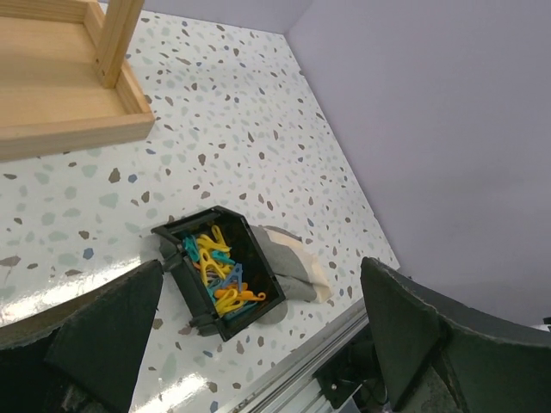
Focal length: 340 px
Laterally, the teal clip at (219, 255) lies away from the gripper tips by 3 in to the left.
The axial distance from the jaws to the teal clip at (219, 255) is 8 in.
